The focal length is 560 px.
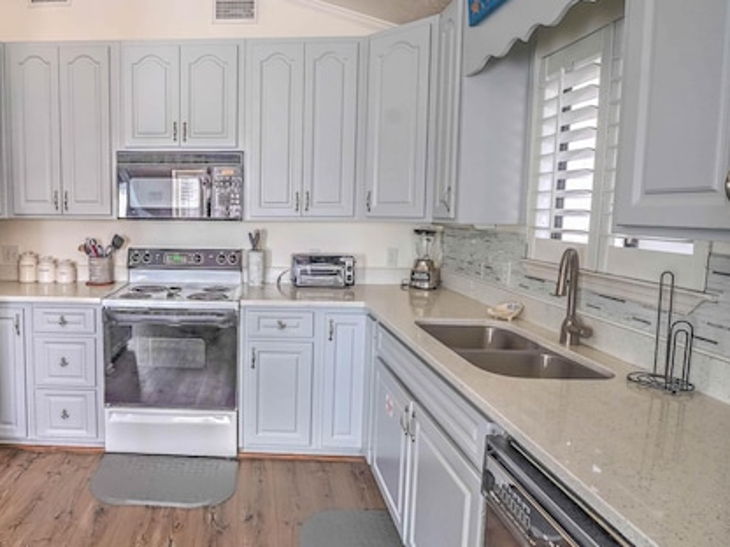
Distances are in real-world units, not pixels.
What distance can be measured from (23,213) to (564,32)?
296cm

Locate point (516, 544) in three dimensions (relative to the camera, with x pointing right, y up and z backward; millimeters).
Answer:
(322, -585, -1222)

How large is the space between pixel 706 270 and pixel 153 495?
2.40m

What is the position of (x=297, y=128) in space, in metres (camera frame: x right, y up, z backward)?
(-0.40, 0.83, -3.29)

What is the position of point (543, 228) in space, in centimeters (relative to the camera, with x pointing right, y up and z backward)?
(74, 18, -252)

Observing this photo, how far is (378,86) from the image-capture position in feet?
10.6

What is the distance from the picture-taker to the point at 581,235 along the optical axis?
226cm

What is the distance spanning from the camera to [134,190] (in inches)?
125

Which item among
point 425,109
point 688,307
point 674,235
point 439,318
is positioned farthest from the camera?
point 425,109

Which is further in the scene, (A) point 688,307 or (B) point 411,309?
(B) point 411,309

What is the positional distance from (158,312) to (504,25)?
2084 millimetres

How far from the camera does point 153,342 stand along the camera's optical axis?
9.59 ft

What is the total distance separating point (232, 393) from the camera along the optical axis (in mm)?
3009

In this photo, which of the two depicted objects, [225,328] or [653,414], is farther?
[225,328]

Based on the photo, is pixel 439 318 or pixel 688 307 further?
pixel 439 318

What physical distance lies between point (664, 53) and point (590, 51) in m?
1.04

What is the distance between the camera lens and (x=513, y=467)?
1254 mm

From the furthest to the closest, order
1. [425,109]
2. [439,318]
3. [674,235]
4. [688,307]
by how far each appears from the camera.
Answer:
[425,109] → [439,318] → [688,307] → [674,235]

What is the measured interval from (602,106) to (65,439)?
3.07m

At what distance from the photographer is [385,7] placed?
340cm

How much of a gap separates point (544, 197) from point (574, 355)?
845mm

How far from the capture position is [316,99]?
3.28 metres

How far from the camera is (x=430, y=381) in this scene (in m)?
1.89
